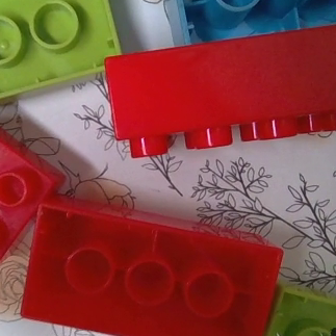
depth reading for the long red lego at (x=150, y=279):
104 millimetres.
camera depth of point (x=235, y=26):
117 millimetres.
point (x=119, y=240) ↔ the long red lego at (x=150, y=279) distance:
13 millimetres.
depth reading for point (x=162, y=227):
105 millimetres.
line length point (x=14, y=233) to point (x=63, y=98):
43 millimetres.
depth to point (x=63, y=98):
122 millimetres.
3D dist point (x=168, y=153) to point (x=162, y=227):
29 millimetres.
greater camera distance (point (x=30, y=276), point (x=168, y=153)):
Point (x=168, y=153).
